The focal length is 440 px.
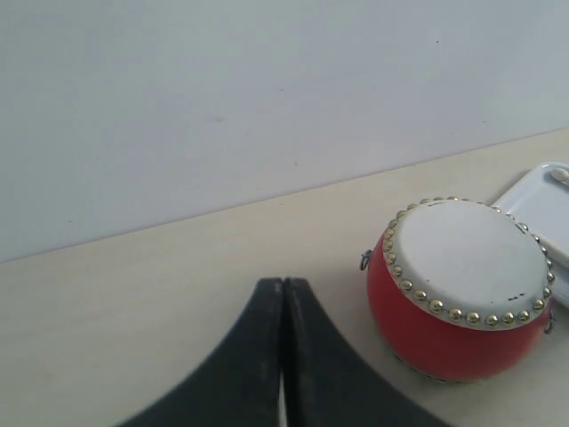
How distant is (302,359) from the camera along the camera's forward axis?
0.255 feet

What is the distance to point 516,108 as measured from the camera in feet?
1.934

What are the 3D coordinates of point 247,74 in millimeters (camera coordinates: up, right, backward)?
(115, -34, -422)

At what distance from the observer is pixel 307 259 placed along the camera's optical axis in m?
0.472

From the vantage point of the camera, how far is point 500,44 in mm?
505

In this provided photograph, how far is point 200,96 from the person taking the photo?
42.1 cm

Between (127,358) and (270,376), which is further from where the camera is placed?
(127,358)

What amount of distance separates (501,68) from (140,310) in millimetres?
493

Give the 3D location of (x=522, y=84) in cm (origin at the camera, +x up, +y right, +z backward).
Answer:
(13.8, 30.4, -56.2)

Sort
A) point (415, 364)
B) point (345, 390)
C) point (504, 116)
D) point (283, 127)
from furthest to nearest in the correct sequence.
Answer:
point (504, 116), point (283, 127), point (415, 364), point (345, 390)

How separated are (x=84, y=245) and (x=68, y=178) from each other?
0.314 ft

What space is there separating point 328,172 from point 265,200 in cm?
8.7

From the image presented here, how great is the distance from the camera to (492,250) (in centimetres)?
33.6

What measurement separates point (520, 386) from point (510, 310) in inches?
4.46

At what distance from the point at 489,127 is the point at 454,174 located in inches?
3.55

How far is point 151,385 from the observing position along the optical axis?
0.378 m

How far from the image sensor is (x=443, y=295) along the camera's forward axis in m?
0.312

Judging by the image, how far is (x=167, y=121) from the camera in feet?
1.399

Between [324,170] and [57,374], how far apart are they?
1.149 feet

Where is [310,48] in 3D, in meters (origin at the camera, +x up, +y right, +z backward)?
(0.140, 0.027, -0.425)

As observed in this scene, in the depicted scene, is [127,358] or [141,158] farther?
[141,158]

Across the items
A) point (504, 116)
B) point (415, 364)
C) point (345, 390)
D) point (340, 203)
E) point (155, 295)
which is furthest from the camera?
point (504, 116)

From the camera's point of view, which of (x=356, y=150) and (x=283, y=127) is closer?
(x=283, y=127)
